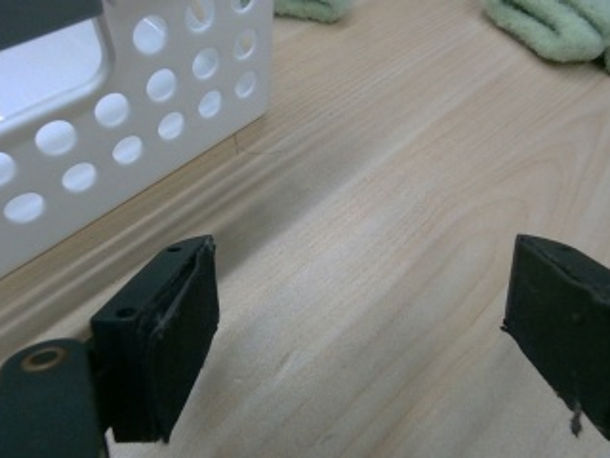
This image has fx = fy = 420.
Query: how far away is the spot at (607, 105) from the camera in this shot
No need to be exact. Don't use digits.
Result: twenty centimetres
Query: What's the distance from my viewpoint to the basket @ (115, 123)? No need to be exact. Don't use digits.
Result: eleven centimetres
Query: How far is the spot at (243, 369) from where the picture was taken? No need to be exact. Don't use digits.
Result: eleven centimetres
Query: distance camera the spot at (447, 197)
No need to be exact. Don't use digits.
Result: fifteen centimetres
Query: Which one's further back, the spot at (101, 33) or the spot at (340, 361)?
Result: the spot at (340, 361)
